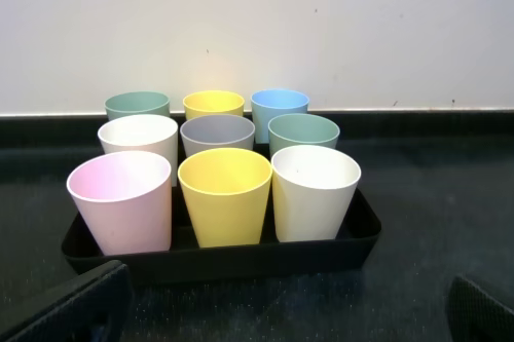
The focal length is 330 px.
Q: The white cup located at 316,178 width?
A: ~6.4 cm
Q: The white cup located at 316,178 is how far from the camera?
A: ~30.5 cm
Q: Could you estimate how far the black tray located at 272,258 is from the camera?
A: ~27.5 cm
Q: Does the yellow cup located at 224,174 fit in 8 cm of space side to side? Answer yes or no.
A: yes
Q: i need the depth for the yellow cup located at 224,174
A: ~30.1 cm
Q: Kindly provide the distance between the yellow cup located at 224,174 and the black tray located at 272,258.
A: ~8.7 cm
